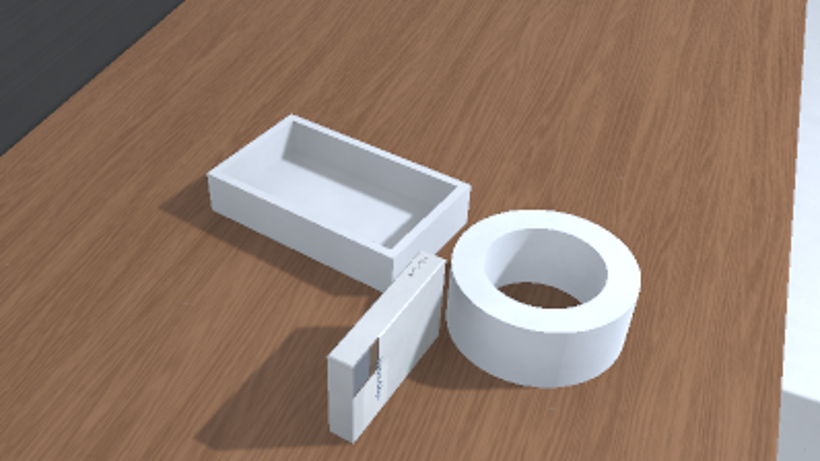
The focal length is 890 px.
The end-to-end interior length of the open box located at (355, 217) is 0.152m.
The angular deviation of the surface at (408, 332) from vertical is 0 degrees.
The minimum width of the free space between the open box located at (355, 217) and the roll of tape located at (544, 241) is 0.031m.
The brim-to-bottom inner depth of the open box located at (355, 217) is 0.027m.
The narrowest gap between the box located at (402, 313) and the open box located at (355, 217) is 0.032m.
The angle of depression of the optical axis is 39 degrees.
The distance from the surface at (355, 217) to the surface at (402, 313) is 0.171m.
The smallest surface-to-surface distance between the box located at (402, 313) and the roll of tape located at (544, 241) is 0.008m.
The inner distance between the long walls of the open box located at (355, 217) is 0.086m.
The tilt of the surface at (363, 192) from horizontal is 1 degree.
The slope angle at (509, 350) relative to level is 90 degrees.
